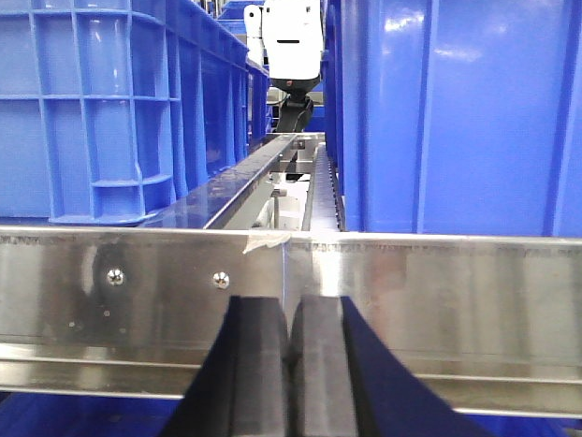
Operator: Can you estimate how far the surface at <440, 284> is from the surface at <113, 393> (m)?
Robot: The real-world distance between the surface at <113, 393> and the surface at <440, 284> is approximately 0.184 m.
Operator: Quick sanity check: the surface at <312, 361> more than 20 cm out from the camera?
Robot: no
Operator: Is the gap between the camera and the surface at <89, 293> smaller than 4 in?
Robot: no
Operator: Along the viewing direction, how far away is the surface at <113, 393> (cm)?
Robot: The distance between the lens and the surface at <113, 393> is 25.3 cm.
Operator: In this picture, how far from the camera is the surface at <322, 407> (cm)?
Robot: Relative to the camera, the surface at <322, 407> sits at a depth of 7.8 cm.
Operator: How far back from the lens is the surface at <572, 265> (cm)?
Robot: From the viewpoint of this photo, the surface at <572, 265> is 24.4 cm away.
